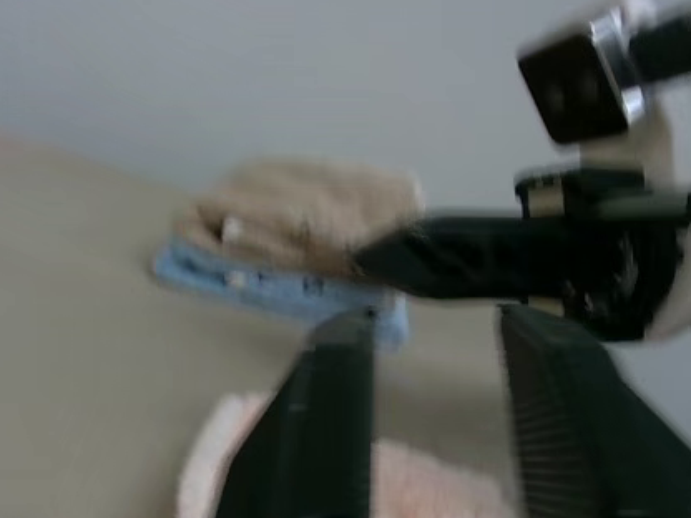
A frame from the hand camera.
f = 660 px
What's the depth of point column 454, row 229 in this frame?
0.216 m

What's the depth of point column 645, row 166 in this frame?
0.222 m

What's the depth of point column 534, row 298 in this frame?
0.226 m

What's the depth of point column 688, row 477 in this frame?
0.062 m

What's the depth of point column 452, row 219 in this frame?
0.220 m

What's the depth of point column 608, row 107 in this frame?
0.205 m

